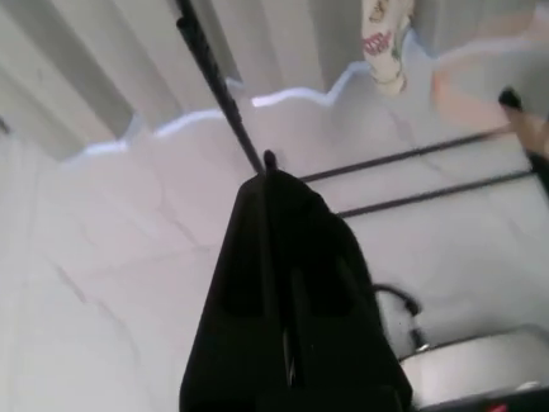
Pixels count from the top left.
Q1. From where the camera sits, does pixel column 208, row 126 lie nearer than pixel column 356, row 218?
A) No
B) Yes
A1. A

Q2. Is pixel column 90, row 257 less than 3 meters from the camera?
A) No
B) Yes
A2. B

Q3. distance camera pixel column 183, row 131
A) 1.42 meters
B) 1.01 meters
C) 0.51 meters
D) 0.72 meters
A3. A

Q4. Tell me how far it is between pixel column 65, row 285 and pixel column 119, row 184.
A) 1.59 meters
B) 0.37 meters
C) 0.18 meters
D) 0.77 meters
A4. B

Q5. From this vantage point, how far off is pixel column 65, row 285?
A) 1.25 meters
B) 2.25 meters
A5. A

